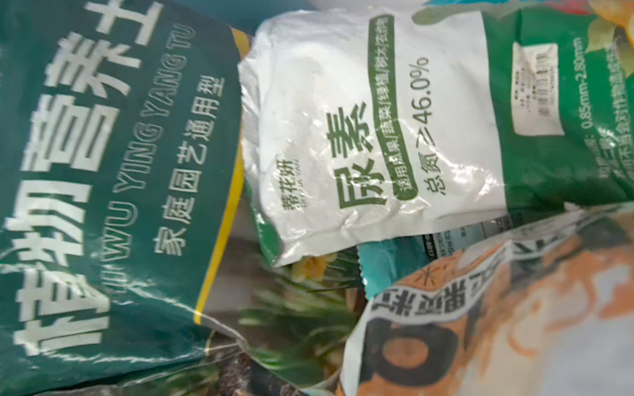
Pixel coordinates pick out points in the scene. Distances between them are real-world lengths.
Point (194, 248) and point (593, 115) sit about 170mm from each other.
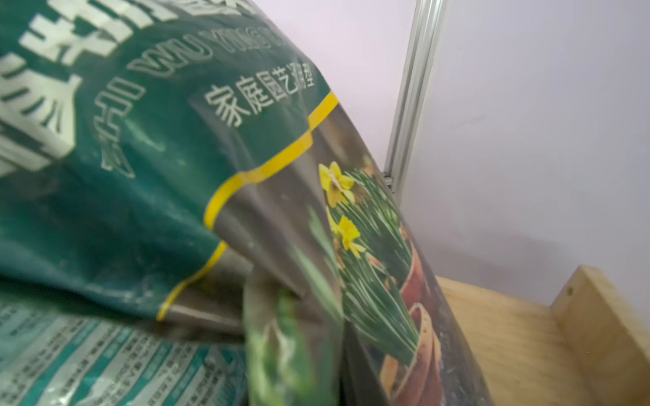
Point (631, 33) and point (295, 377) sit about 403mm from each other.
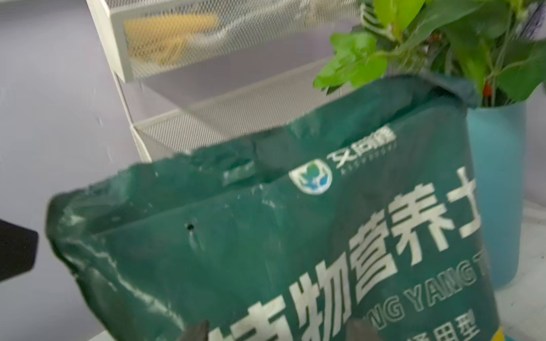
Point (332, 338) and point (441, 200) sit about 88mm from each other.
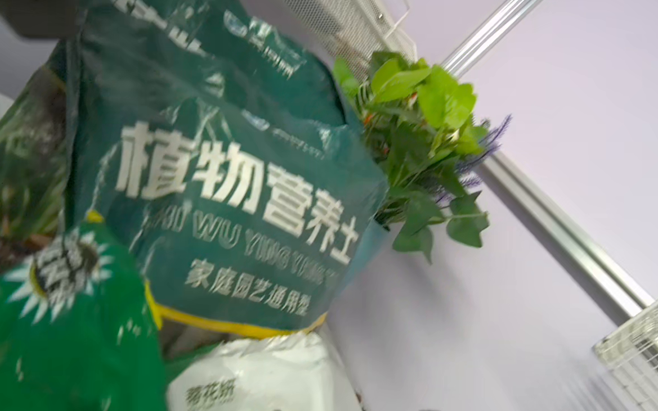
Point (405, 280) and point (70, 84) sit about 526mm from each other.
